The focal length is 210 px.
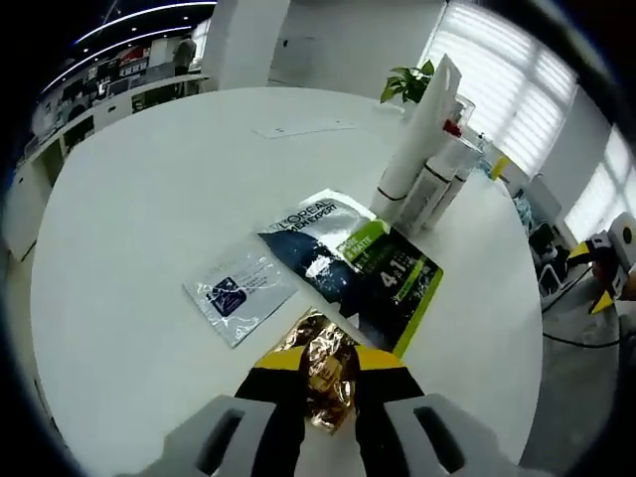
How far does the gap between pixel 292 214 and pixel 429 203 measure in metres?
0.13

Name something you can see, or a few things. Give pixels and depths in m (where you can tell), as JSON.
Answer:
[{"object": "green potted plant", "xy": [405, 85], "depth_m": 0.714}, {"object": "white round table", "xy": [149, 199]}, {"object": "crinkled gold foil sachet", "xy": [323, 360], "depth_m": 0.115}, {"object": "small silvery sample sachet", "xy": [240, 294], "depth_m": 0.134}]

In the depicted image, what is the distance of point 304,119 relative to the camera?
16.26 inches

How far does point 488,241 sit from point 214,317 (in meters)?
0.40

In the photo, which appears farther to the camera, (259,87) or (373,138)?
(259,87)

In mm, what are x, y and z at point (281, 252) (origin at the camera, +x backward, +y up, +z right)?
(-161, -1, -35)

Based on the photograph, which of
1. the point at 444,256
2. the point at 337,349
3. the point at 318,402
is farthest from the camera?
the point at 444,256

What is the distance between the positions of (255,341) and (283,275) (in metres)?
0.05

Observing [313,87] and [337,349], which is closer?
[337,349]

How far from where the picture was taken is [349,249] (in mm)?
180

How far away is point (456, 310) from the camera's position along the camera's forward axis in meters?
0.17

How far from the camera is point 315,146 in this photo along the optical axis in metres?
0.32

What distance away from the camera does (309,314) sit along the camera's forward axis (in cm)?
13.8

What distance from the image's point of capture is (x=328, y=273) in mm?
160

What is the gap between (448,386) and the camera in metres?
0.12

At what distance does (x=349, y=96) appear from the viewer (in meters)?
0.94

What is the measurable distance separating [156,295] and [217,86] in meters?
2.52

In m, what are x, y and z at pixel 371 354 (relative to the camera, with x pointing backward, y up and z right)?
(-0.095, -0.051, 0.022)
